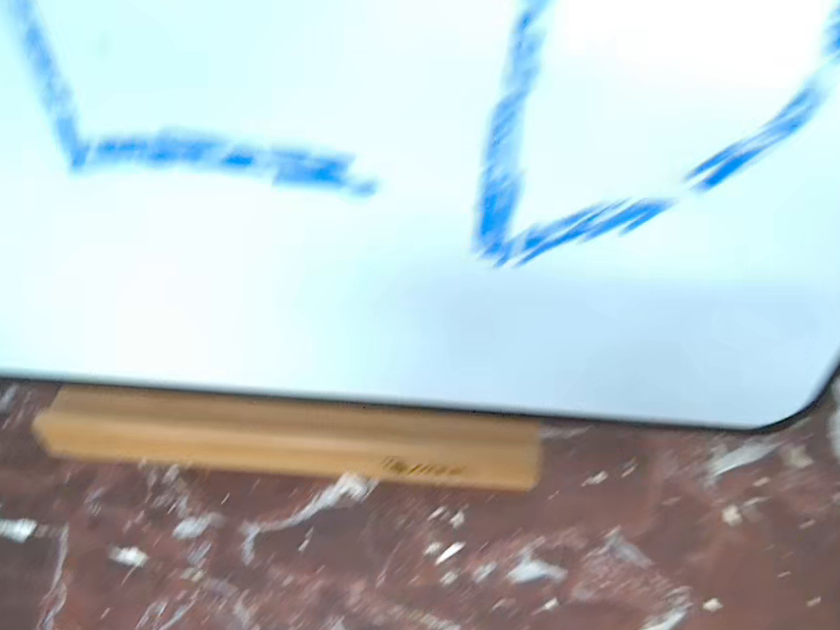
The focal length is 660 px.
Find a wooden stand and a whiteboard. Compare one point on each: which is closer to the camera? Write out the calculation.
Wooden stand: at (103, 422), depth ≈ 24.9 cm
Whiteboard: at (513, 124), depth ≈ 17.8 cm
Depths: 17.8 < 24.9
Closer: whiteboard
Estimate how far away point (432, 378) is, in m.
0.254
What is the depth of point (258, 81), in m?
0.171
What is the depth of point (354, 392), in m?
0.262
